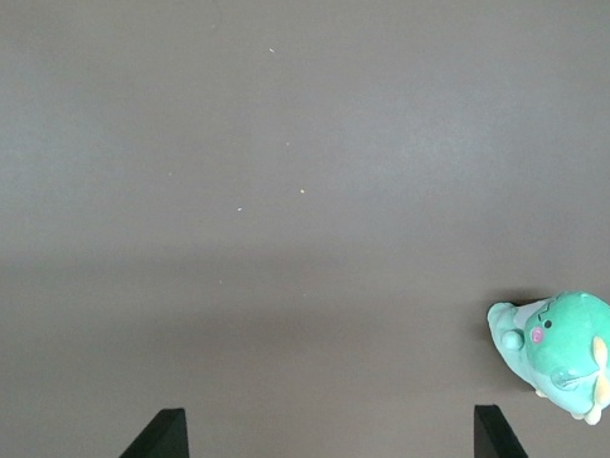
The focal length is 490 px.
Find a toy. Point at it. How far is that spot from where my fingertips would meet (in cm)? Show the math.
Where the fingertips would meet: pixel (331, 415), depth ≈ 16.4 cm
Toy: pixel (563, 342), depth ≈ 47.7 cm
Ahead = object depth − fingertip depth = 47.7 − 16.4 = 31.3 cm
Right of the fingertips ≈ 20.7 cm
Down from the fingertips ≈ 4.3 cm
Total distance = √(ahead² + right² + down²) = √(31.3² + 20.7² + 4.3²) = 37.8 cm
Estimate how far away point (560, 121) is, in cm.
61.8
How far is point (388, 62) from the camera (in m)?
0.607
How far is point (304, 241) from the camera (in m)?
0.629
